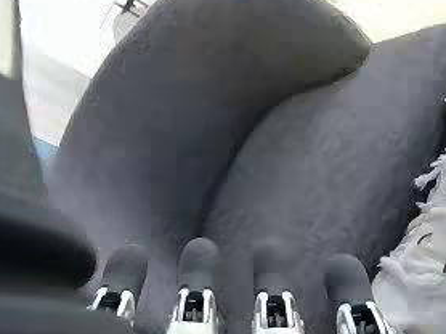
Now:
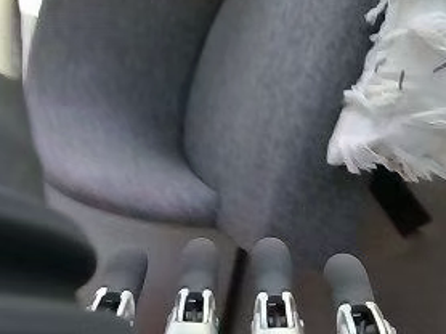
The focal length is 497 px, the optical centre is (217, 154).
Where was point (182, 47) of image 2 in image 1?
[218, 147]
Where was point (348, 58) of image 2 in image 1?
[390, 218]
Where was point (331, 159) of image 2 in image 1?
hidden
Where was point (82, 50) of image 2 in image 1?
[120, 134]
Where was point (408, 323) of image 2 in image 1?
out of view
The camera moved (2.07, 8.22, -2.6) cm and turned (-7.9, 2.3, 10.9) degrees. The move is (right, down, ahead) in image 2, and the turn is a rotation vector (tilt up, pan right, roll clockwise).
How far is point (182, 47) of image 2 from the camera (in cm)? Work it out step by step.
In image 1: (218, 147)
Lens distortion: small
With the camera's turn undone = (218, 147) rotated by (7.9, -2.3, -10.9) degrees = (190, 80)
Parallax in y = 80 - 47 = 33 px
Pixels from centre = 80 - 154 = -74 px
Depth = (focal length × move down - pixels from centre × move ahead) / parallax = (497 × 8.22 - (-74) × (-2.6)) / 33 = (4085.34 - 192.4) / 33 = 3892.94 / 33 = 118.0 cm
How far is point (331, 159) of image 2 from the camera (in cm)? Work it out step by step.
In image 1: hidden, so can't triangulate
Estimated depth ≈ 66.9 cm
